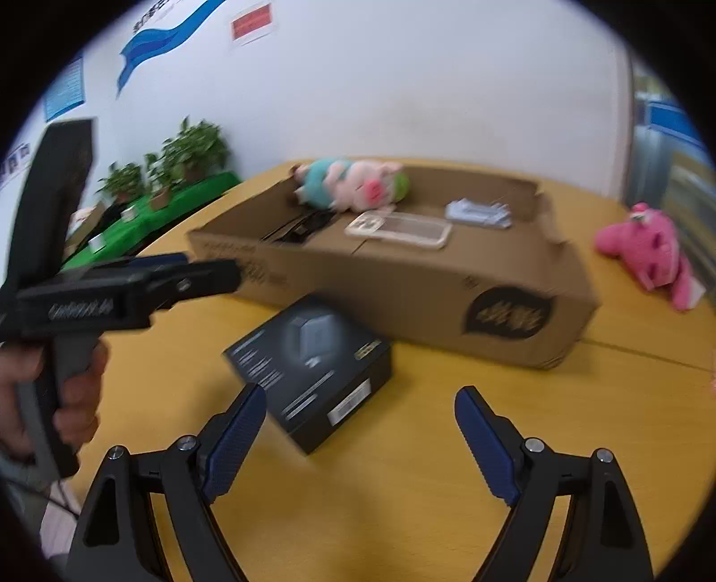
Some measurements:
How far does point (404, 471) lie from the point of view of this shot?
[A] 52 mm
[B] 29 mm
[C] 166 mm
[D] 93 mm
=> [C] 166 mm
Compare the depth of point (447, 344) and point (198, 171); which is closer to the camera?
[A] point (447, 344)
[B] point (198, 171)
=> [A] point (447, 344)
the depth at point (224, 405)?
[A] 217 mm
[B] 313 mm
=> [A] 217 mm
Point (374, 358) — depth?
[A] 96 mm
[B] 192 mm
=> [B] 192 mm
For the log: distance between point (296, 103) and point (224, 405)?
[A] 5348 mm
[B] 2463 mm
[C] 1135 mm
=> [C] 1135 mm
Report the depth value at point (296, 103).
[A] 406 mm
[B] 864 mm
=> [B] 864 mm
